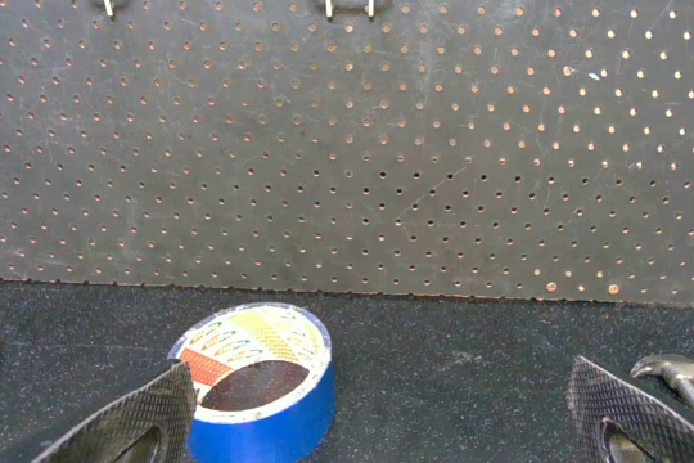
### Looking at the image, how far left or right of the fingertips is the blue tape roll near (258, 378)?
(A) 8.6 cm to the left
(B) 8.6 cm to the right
(A) 8.6 cm to the left

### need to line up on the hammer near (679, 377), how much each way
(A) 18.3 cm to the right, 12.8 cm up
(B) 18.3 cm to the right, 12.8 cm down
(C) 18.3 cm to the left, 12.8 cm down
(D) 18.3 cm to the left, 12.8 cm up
(B) 18.3 cm to the right, 12.8 cm down

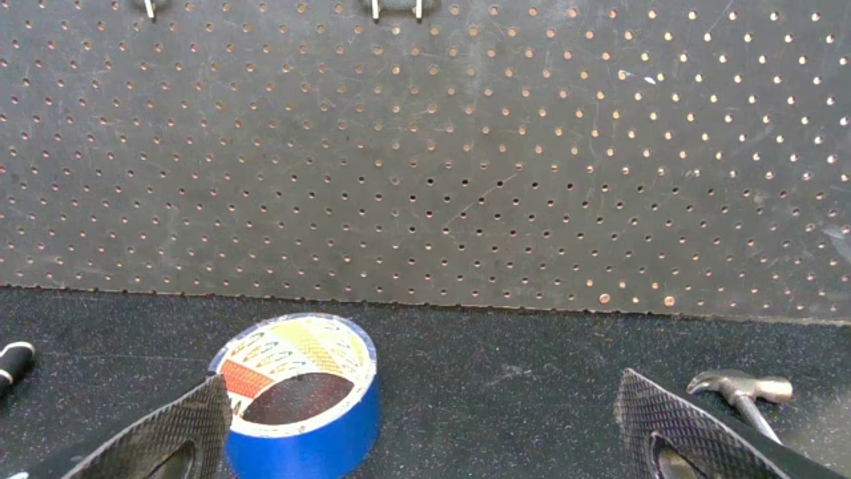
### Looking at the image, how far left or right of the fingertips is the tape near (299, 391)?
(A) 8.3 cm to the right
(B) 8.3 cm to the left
(B) 8.3 cm to the left

